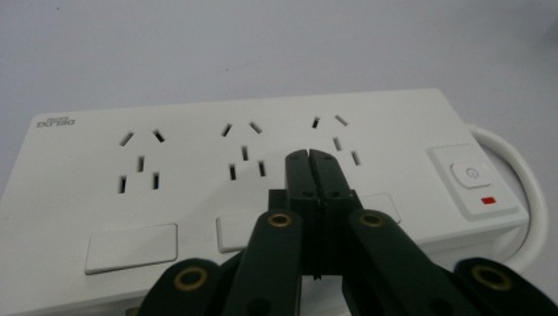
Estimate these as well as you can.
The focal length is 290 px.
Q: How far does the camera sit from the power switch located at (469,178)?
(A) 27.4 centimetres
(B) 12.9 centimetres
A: B
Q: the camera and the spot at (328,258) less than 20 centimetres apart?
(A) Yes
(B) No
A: A
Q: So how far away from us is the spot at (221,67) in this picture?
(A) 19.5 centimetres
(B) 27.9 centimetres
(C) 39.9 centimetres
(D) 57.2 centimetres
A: A
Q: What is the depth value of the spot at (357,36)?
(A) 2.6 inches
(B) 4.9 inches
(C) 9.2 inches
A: C
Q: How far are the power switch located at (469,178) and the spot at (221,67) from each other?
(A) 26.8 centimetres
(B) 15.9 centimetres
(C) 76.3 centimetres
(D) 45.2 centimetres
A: B
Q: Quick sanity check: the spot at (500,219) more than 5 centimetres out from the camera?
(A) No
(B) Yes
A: B
